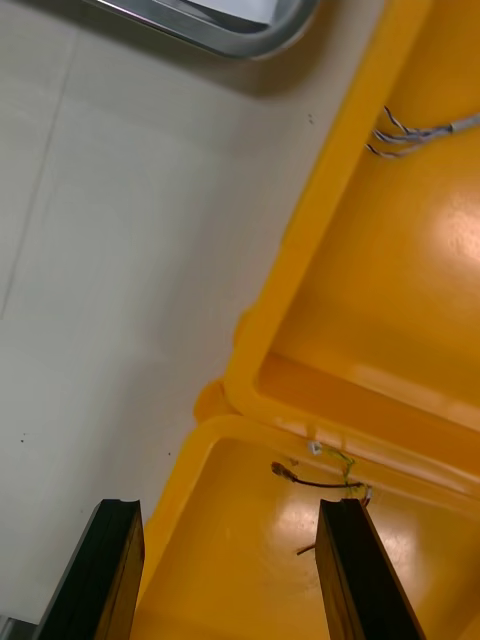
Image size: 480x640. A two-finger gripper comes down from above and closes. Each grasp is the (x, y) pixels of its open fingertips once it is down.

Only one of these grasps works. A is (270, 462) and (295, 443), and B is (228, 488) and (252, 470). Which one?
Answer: A

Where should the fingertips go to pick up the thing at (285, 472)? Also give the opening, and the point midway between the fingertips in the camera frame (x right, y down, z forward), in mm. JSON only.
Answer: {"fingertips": [[261, 443], [296, 462]], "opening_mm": 30, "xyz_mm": [34, 94, 278]}

